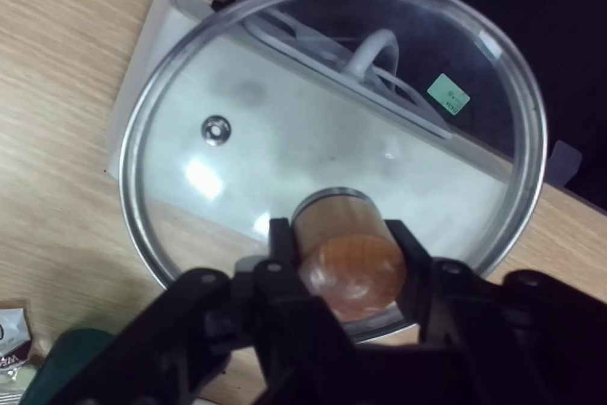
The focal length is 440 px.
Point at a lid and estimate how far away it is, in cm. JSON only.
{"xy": [349, 85], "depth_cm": 18.2}
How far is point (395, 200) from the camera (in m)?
0.201
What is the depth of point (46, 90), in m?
0.231
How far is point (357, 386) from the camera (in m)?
0.074
